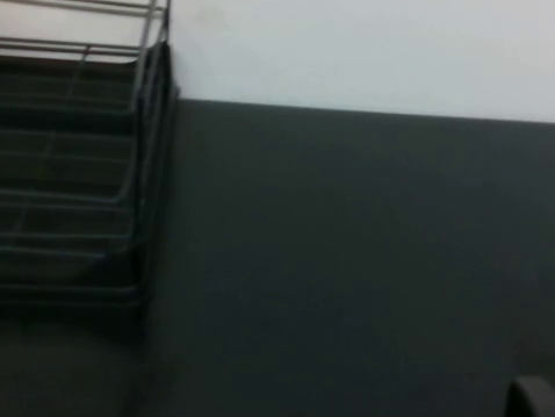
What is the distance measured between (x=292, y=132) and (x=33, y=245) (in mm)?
225

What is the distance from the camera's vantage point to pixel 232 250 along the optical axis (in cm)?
43.6

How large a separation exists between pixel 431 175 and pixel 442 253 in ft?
0.30

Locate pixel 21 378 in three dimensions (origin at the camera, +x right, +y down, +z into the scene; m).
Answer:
(-0.125, 0.083, 0.342)

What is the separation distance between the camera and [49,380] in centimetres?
34.3

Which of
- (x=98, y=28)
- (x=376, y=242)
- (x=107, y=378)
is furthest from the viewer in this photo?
(x=98, y=28)

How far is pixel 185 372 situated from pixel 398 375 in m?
0.11

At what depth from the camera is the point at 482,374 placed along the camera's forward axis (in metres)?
0.38

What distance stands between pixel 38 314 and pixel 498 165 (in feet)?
1.18

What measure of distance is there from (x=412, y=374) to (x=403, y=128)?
0.26 metres

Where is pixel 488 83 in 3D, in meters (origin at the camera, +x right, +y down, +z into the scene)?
(0.177, -0.105, 0.602)

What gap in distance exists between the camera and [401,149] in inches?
21.93

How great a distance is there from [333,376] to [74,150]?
25.6 centimetres

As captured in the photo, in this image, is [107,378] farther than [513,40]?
No

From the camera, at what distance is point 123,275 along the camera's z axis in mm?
389

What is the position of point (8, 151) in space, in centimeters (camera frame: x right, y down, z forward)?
(-18.4, -3.9, 48.8)

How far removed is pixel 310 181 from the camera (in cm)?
50.5

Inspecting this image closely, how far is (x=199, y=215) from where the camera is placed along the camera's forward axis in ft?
1.51

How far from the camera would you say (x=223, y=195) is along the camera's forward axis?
18.92 inches

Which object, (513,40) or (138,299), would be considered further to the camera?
(513,40)

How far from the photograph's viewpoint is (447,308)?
0.42m

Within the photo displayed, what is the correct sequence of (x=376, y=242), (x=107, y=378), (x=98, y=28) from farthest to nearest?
(x=98, y=28) → (x=376, y=242) → (x=107, y=378)

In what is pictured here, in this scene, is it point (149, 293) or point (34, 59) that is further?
point (34, 59)
